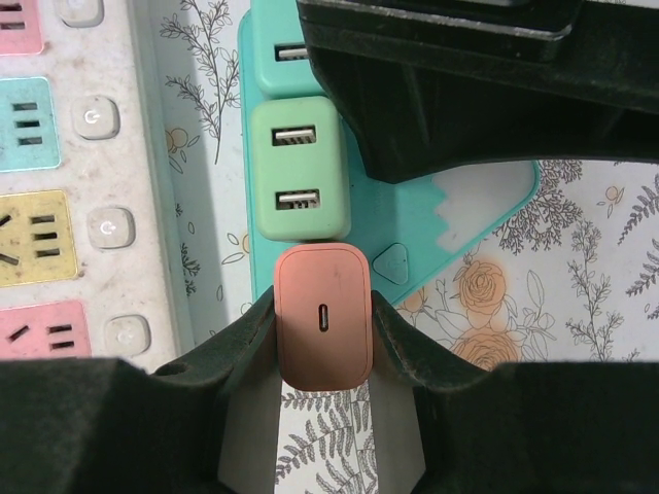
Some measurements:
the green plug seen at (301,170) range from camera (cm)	10.9
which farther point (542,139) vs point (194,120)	point (194,120)
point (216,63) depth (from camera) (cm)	18.6
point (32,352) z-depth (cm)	15.1
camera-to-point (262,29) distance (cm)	11.3
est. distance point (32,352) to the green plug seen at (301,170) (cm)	12.8
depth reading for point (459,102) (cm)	9.9
